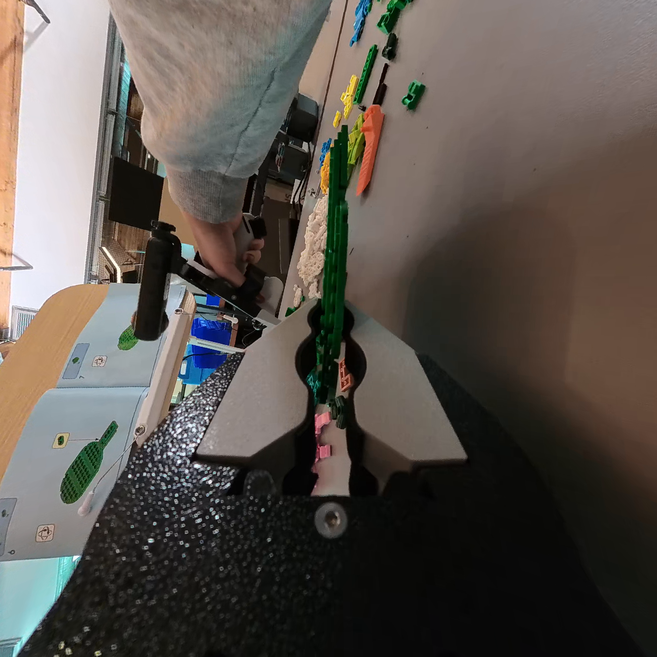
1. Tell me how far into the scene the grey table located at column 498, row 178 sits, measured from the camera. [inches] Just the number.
4.5
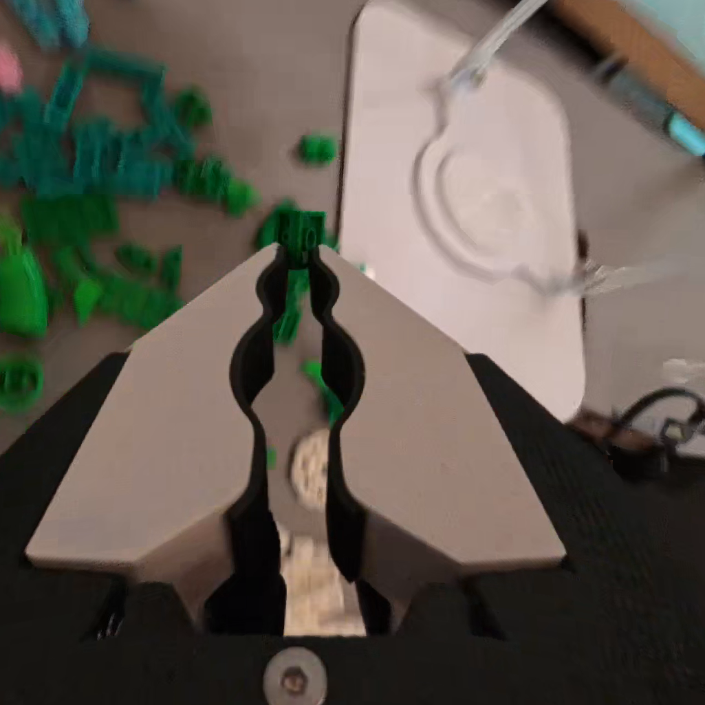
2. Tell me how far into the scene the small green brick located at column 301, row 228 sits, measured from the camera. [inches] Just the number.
5.9
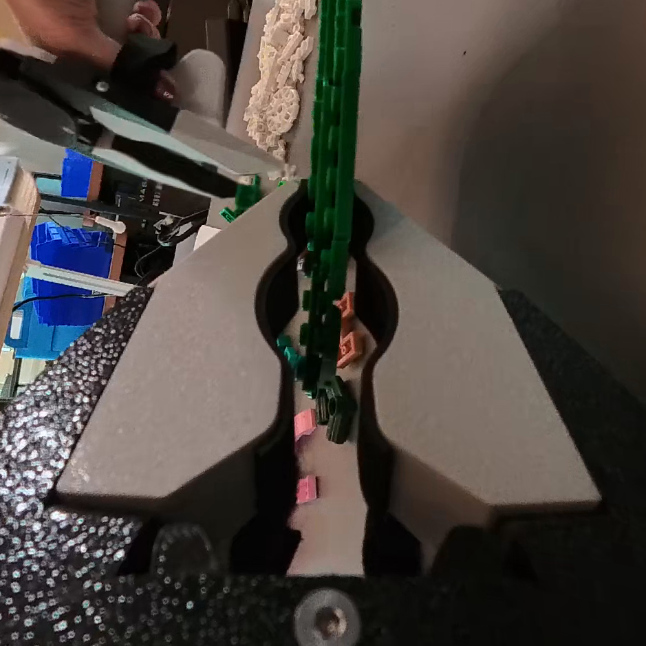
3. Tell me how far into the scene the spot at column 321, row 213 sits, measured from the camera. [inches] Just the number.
4.2
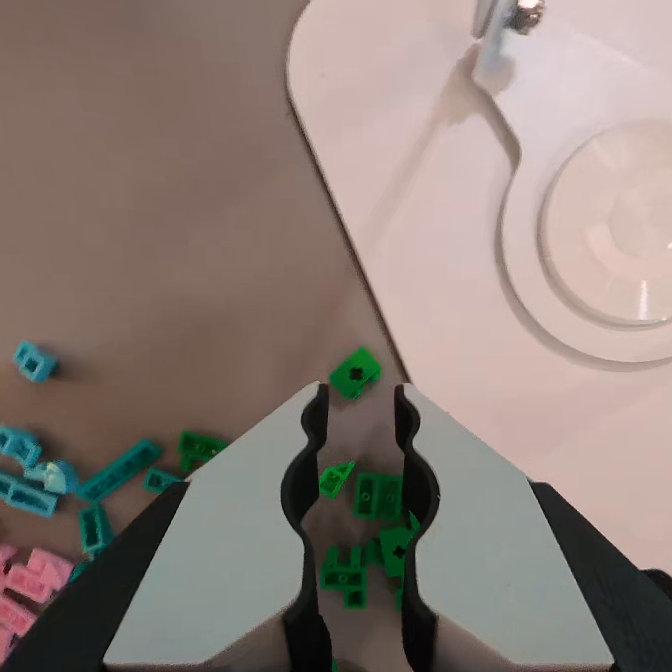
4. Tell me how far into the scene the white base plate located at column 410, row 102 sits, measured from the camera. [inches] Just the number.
7.0
